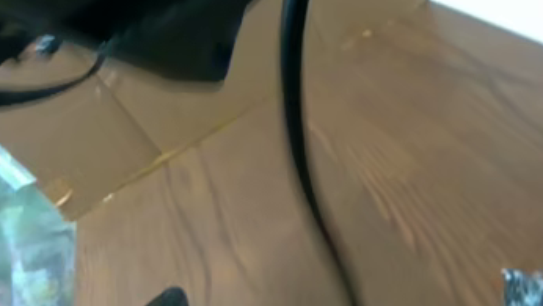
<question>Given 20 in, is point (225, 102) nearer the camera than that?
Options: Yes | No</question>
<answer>No</answer>
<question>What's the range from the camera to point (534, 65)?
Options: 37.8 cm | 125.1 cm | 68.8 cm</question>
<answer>68.8 cm</answer>
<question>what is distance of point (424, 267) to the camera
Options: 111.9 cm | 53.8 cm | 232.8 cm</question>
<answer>53.8 cm</answer>
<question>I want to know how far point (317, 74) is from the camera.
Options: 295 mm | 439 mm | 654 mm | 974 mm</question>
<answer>974 mm</answer>
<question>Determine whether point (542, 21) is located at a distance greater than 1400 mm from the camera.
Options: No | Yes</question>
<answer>No</answer>
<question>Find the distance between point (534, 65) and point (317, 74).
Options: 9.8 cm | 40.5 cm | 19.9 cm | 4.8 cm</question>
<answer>40.5 cm</answer>
